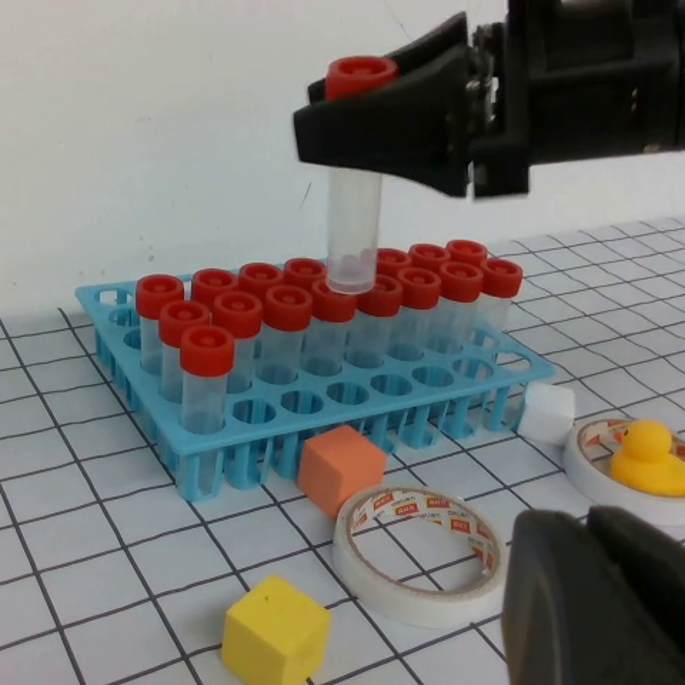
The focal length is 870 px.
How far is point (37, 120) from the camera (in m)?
0.614
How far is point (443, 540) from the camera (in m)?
0.492
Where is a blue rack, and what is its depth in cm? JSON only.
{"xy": [425, 388], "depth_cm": 54.0}
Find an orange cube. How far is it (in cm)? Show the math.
Position in the image: (340, 463)
Opposite edges: (308, 496), (365, 439)
Size in the image = sqrt((365 - 308)**2 + (496 - 439)**2) = 81 px
Physical size ~ 4.8 cm
Depth = focal length * physical size / size in the image = 870 * 4.8 / 81 = 51.6 cm
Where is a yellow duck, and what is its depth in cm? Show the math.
Position in the image: (644, 464)
Opposite edges: (645, 491), (670, 432)
Size in the image = sqrt((670 - 645)**2 + (491 - 432)**2) = 64 px
Physical size ~ 4.0 cm
Depth = focal length * physical size / size in the image = 870 * 4.0 / 64 = 54.4 cm
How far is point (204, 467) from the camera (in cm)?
49.0
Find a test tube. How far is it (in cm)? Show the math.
Position in the image: (159, 288)
Opposite edges: (159, 274), (159, 373)
Size in the image = 373 - 274 = 99 px
Physical size ~ 5.9 cm
Depth = focal length * physical size / size in the image = 870 * 5.9 / 99 = 51.8 cm
